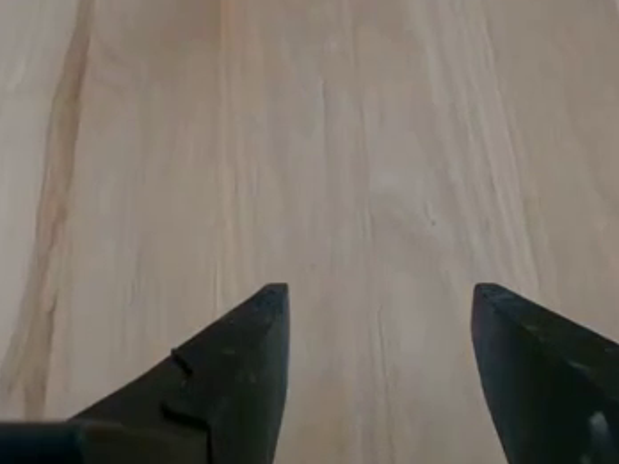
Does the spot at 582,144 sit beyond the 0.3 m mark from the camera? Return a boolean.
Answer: false
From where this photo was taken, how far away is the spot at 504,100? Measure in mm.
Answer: 184 mm
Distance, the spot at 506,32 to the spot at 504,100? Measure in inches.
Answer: 1.1 in
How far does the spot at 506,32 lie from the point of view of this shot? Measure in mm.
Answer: 193 mm
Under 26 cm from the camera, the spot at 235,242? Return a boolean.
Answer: true
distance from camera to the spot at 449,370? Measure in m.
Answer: 0.157 m
